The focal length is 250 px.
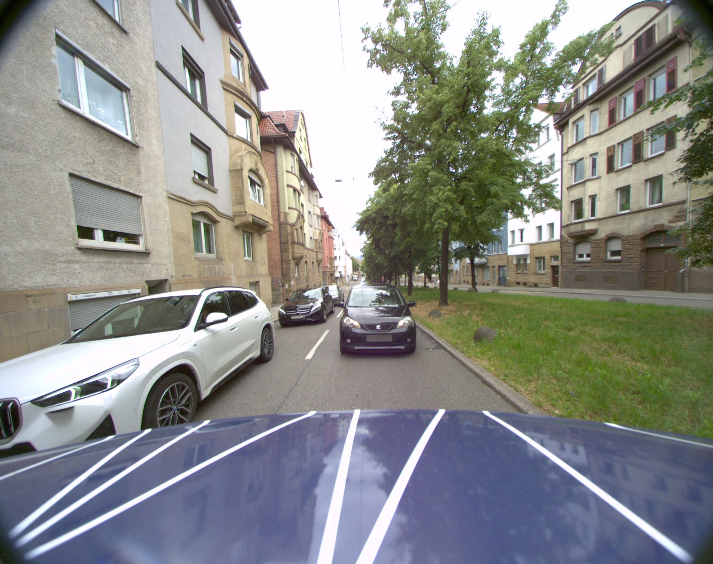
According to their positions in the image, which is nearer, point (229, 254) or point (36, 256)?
point (36, 256)

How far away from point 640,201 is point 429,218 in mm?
18732

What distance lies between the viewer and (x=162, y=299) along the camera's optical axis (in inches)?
330

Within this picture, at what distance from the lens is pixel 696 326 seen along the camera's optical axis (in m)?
5.36

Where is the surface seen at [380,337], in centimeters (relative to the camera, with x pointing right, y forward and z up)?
(44, 503, -105)

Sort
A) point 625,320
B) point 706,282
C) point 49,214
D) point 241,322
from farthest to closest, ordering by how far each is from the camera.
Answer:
point 706,282 → point 625,320 → point 49,214 → point 241,322

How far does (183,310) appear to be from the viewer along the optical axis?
3.45 m

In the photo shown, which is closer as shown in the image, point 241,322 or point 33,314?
point 241,322

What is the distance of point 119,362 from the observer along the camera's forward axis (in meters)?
2.57

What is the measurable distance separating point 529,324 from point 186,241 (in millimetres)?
11625

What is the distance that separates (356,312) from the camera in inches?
226

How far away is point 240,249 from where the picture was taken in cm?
1359

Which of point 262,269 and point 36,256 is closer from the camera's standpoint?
point 36,256

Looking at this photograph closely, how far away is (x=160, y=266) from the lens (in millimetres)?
8190

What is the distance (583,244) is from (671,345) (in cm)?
2221

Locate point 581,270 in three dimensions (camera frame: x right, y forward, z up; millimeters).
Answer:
(18884, 21167, 1227)

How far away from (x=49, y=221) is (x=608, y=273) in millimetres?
28557

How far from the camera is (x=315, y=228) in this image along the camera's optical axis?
35028 millimetres

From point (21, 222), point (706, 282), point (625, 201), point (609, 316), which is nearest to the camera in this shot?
point (21, 222)

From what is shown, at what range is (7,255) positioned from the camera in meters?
4.71

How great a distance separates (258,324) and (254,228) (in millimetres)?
12024

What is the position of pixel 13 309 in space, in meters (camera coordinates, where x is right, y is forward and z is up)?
(-6.44, 4.68, -0.45)

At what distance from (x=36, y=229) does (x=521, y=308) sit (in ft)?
46.2
